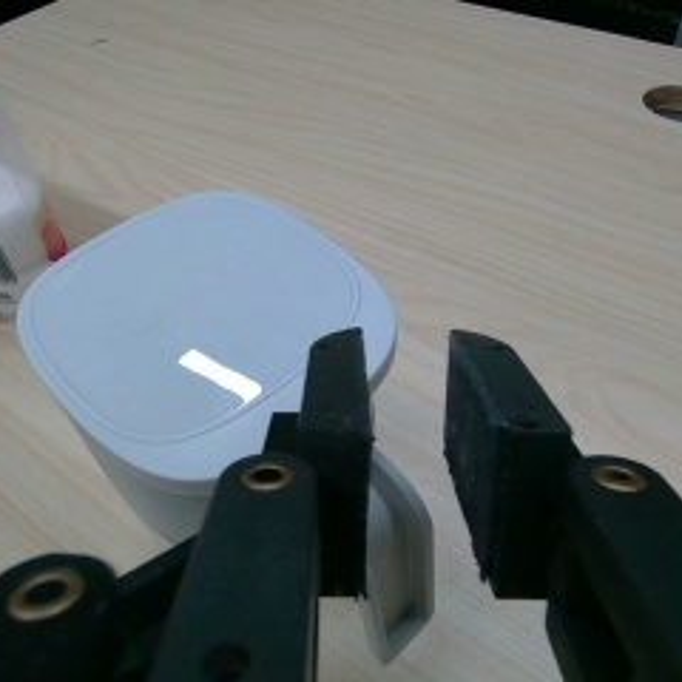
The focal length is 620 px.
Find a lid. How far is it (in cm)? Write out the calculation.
Position in the image: (177, 314)
Opposite edges: (67, 410), (338, 249)
Size in pixels = sqrt((338 - 67)**2 + (410 - 249)**2) = 315 px
Real size ~ 7.3 cm
Distance = focal length * real size / size in pixels = 620 * 7.3 / 315 = 14.4 cm
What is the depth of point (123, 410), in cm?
12.7
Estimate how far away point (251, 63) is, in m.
0.478
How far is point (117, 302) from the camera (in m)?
0.148
